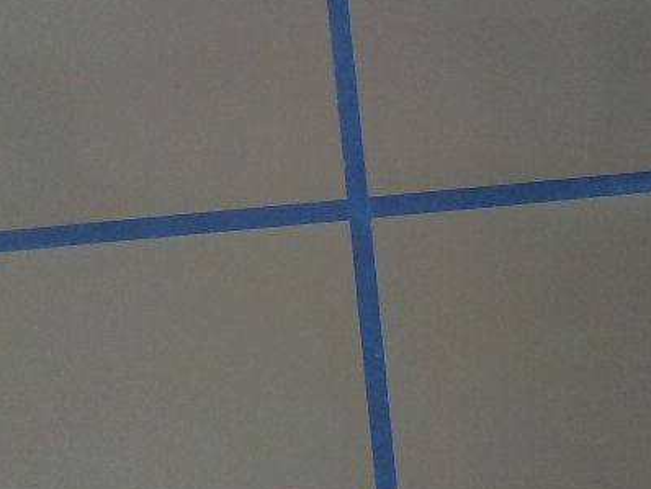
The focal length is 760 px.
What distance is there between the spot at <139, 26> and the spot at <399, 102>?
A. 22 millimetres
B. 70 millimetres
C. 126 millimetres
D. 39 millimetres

C

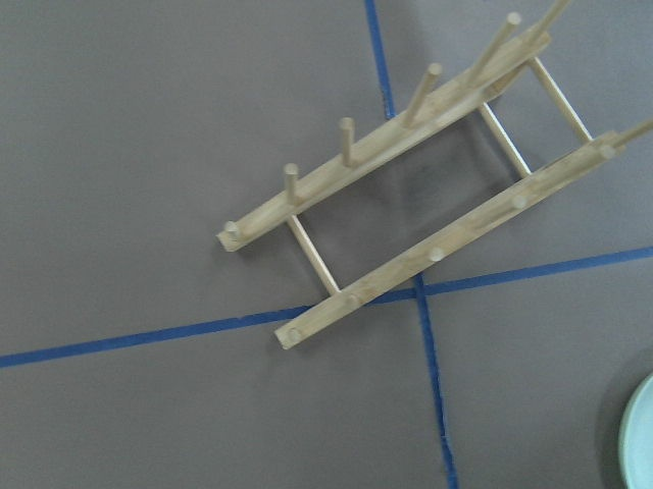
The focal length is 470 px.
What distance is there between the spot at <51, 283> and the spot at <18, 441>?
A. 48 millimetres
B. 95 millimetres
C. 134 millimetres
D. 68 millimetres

C

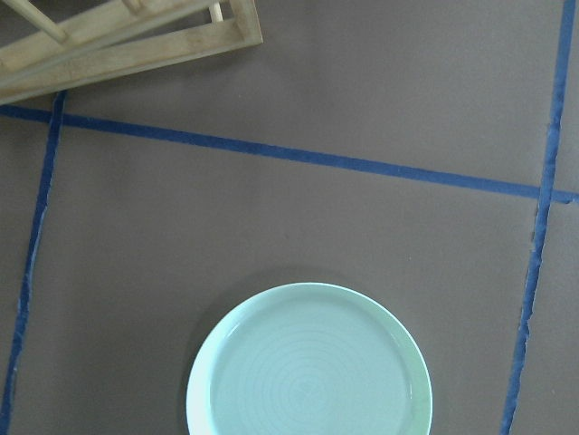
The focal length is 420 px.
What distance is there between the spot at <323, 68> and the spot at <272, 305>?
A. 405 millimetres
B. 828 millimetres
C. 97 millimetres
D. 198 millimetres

D

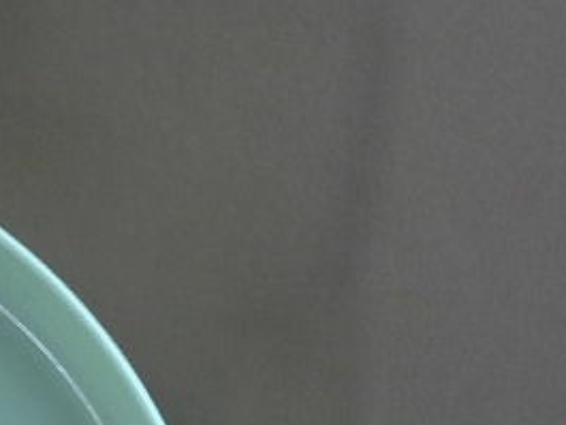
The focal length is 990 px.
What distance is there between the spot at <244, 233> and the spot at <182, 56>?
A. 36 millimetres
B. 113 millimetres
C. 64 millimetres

A

